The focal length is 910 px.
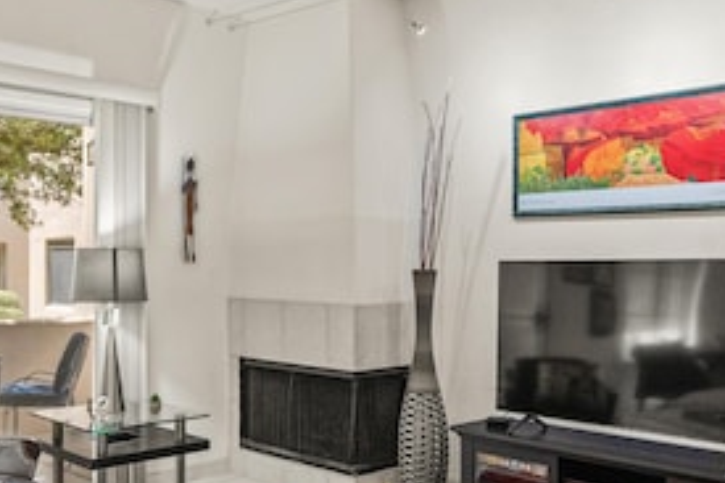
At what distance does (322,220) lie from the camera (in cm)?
472

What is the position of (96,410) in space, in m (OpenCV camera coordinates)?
(-1.23, 0.78, 4.04)

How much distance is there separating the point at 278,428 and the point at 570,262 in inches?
73.2

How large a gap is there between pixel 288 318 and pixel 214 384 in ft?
2.16

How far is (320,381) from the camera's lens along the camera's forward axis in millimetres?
4678

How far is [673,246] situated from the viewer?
3894 mm

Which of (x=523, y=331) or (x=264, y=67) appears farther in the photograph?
(x=264, y=67)

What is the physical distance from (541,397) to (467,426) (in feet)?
1.12

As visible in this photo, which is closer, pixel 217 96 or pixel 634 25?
pixel 634 25

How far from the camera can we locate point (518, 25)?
447 cm

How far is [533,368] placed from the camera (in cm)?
404

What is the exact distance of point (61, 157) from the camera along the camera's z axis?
470cm

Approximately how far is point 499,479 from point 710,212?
1.37 metres

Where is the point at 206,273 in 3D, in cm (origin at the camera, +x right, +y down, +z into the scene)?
(-89, 18, 513)

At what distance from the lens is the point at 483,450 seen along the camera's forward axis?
394 cm

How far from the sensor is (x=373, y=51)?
474cm

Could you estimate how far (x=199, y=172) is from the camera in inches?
200

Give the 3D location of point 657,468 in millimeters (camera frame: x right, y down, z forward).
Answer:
(1074, 836, 3353)

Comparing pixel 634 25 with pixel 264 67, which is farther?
pixel 264 67

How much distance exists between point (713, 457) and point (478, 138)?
1.87 meters

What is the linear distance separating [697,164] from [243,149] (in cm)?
243
